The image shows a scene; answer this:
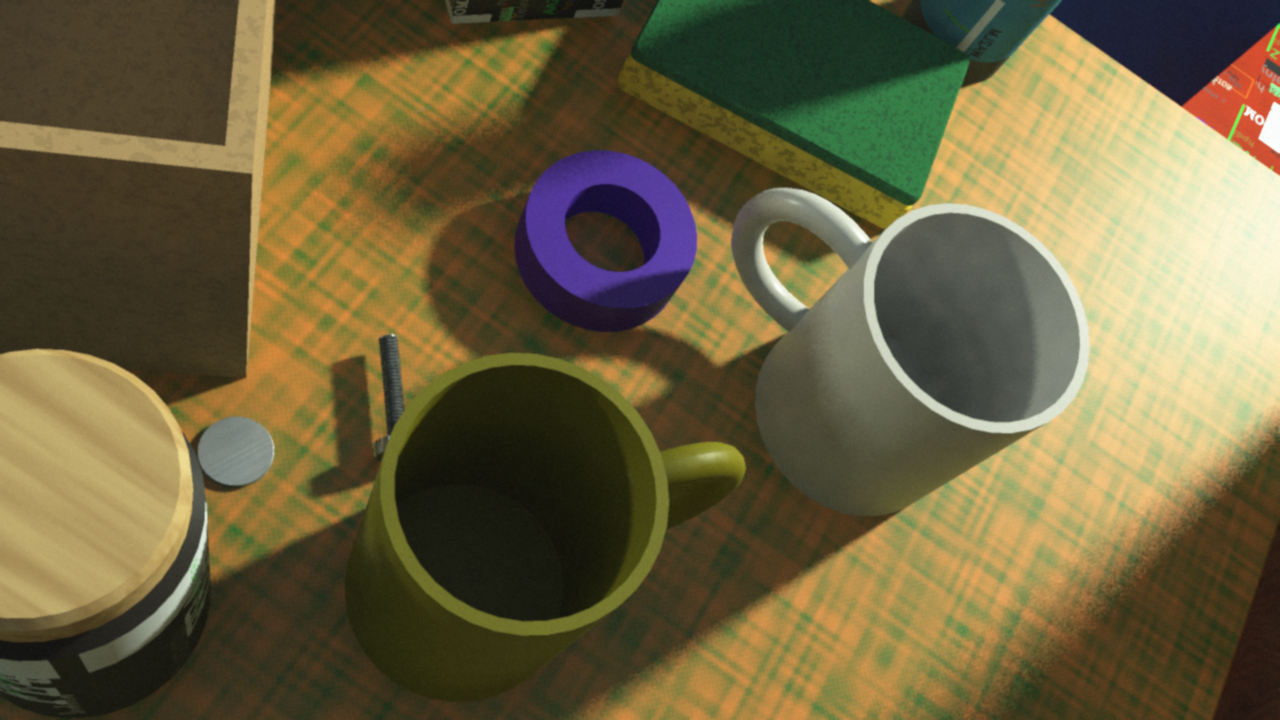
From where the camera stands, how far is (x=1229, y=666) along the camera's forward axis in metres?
0.44

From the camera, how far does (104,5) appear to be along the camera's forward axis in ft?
1.36

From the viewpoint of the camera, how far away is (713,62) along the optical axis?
1.466 feet

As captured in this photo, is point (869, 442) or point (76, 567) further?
point (869, 442)

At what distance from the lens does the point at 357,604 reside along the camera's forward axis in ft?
1.13

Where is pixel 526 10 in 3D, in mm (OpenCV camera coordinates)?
(-40, -123, 456)

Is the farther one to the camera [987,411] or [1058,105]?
[1058,105]

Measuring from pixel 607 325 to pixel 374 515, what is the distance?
0.14 metres

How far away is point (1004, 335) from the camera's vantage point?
407mm

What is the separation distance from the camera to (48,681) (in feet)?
0.92

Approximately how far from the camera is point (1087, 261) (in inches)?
19.40

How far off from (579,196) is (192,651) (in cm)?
18.2

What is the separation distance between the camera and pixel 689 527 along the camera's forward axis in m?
0.41

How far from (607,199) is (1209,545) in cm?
24.5

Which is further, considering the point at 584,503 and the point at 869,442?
the point at 869,442

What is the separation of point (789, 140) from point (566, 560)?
16.8cm

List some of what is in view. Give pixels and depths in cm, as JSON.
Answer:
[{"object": "mug", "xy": [940, 326], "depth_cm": 43.0}]

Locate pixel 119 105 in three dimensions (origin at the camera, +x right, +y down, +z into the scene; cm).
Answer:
(-16.2, -7.9, 40.2)
